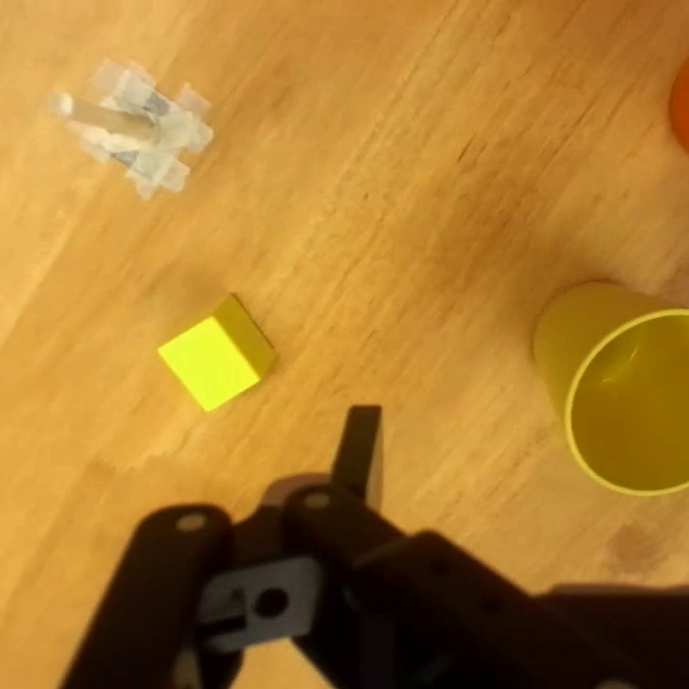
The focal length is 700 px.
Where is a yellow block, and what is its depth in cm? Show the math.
Location: (218, 355)
Endpoints: (183, 385), (258, 326)
Apparent size = sqrt((258 - 183)^2 + (385 - 326)^2) = 95 px
Physical size: about 4.1 cm
Distance = focal length * physical size / apparent size = 700 * 4.1 / 95 = 30.2 cm
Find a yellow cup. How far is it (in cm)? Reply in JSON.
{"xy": [653, 403], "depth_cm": 32.3}
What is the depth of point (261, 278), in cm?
31.1
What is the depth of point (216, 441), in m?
0.335
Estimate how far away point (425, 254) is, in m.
0.318
